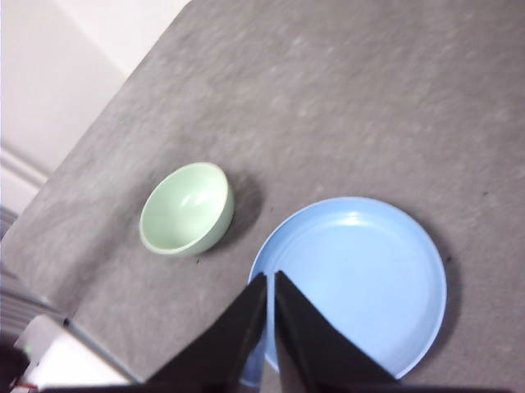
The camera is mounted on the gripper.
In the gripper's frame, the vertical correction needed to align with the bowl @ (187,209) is 147mm down.
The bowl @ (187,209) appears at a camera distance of 553mm.
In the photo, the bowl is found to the left of the gripper.
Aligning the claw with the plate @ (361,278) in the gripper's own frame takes 94mm to the right and 146mm down.
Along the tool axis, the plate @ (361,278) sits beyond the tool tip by 220mm.
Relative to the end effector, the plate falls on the right.
